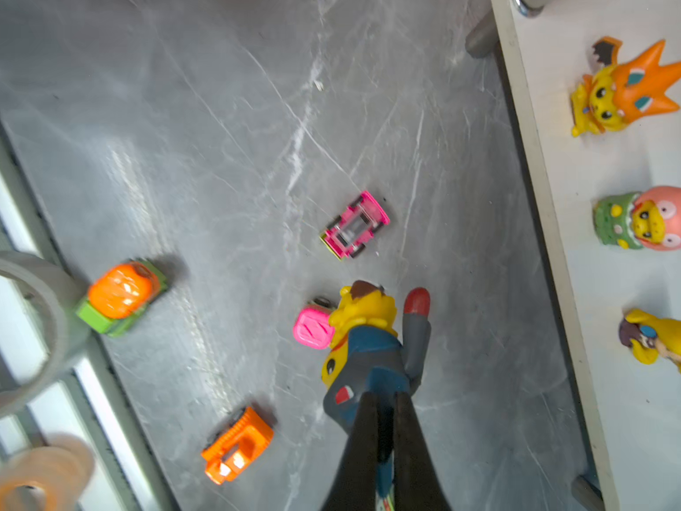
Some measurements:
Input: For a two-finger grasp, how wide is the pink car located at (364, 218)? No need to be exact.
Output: 3 cm
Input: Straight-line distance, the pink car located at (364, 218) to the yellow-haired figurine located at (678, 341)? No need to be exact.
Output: 24 cm
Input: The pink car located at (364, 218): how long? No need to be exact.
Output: 5 cm
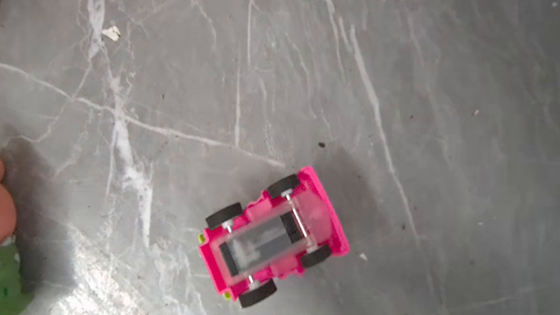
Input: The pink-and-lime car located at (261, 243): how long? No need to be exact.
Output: 5 cm
